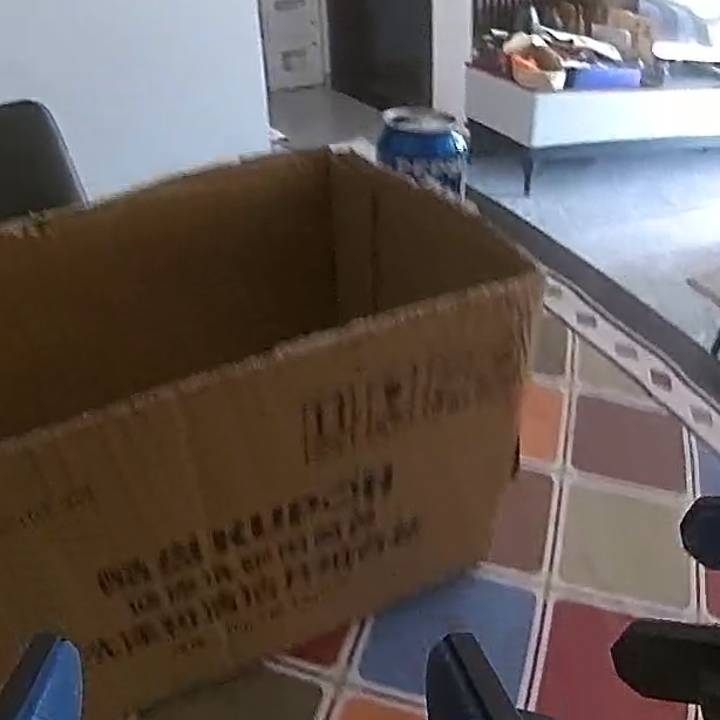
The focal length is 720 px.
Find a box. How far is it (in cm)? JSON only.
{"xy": [169, 418], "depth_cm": 18.3}
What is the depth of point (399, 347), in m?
0.20
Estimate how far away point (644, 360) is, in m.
0.41
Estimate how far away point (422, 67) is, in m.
2.64
